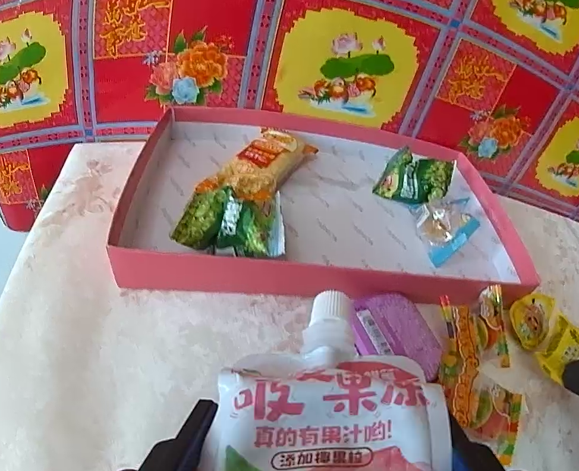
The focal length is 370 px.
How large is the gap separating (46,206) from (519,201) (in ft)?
1.566

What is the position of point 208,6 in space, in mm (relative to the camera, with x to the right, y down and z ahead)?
(-65, -182, 240)

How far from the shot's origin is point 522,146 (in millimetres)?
332

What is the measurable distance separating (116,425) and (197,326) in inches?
2.63

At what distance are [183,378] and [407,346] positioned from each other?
0.378ft

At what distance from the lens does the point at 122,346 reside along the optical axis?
6.55 inches

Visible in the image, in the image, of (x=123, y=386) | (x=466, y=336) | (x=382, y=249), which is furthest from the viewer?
(x=382, y=249)

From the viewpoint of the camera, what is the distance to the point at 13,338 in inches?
6.02

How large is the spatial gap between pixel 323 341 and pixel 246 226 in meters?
0.095

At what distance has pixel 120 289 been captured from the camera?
191 millimetres

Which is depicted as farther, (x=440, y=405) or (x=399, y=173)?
(x=399, y=173)

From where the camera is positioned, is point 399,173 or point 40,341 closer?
point 40,341

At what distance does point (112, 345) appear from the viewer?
0.165m

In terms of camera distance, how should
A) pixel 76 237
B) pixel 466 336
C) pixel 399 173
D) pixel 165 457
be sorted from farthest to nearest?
1. pixel 399 173
2. pixel 76 237
3. pixel 466 336
4. pixel 165 457

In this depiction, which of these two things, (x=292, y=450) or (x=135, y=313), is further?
(x=135, y=313)

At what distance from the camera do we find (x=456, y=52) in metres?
0.269

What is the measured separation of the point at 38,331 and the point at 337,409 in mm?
168

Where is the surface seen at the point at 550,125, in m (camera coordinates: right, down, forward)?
(0.273, -0.136, 0.309)

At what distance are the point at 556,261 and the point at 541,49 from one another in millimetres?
218

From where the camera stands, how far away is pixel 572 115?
0.969 feet

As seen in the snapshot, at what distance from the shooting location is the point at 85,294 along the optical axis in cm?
18.3

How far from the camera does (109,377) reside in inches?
6.01

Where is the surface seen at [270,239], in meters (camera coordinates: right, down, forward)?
(-0.011, 0.002, 0.199)
